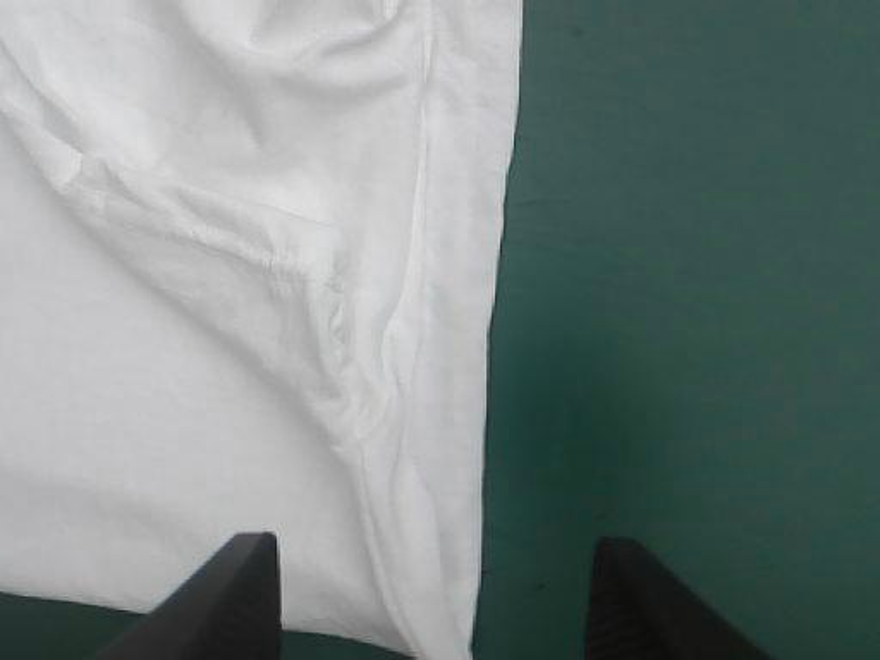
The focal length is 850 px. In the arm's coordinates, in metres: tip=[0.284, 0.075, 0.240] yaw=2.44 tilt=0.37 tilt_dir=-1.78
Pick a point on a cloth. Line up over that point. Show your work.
Cloth: pixel (207, 344)
Spot straight below the gripper: (512, 455)
Gap right in the image: about -0.104 m
Gap up in the image: about 0.034 m
Image right, in the arm's axes = (cos(yaw), sin(yaw)) = (cos(2.44), sin(2.44)) = (-0.764, 0.645)
Image up, in the arm's axes = (-sin(yaw), cos(yaw)) = (-0.645, -0.764)
Move = gap right * image right + gap up * image up = -0.104 * (-0.764, 0.645) + 0.034 * (-0.645, -0.764) = (0.058, -0.093) m
Goal = tip + move = (0.284, 0.075) + (0.058, -0.093) = (0.342, -0.018) m
Length of the move = sqrt(0.058^2 + (-0.093)^2) = 0.110 m
Already lined up (within 0.02 m)? 0.110 >= 0.02, so no
